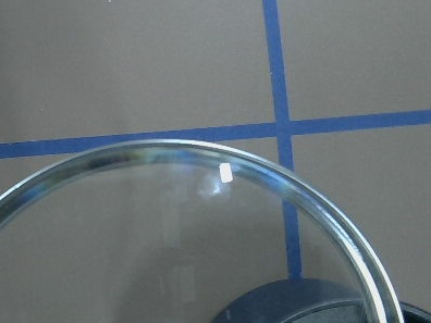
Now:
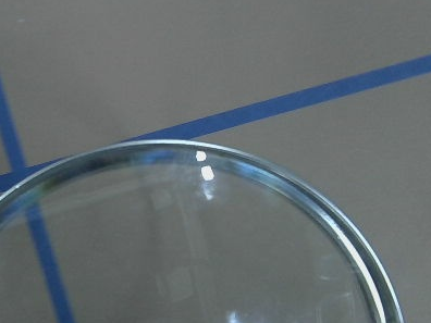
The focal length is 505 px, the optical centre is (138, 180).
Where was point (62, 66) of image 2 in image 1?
out of view
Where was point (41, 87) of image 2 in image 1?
out of view
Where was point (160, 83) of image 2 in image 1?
out of view
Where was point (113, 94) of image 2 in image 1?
out of view
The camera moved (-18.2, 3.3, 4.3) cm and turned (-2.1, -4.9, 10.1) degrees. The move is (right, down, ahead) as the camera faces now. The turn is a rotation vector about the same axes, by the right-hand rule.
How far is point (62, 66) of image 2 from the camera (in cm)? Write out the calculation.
In image 1: out of view, so can't triangulate
Depth by eye ≈ 30.6 cm
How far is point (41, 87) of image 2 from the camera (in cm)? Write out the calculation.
In image 1: out of view, so can't triangulate
Depth by eye ≈ 30.6 cm
